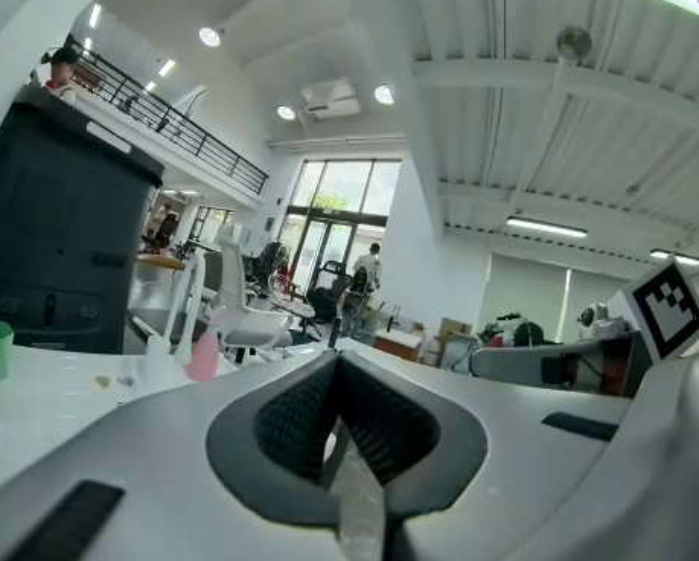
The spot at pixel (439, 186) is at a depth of 3.14 m.
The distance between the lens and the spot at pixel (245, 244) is 6.67 m.
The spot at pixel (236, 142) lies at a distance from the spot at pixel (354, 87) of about 3.64 m.
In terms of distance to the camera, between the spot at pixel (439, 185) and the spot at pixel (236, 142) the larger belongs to the spot at pixel (236, 142).
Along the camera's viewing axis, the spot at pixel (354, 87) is 4.27 m out.
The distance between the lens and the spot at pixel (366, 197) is 5.62 m.
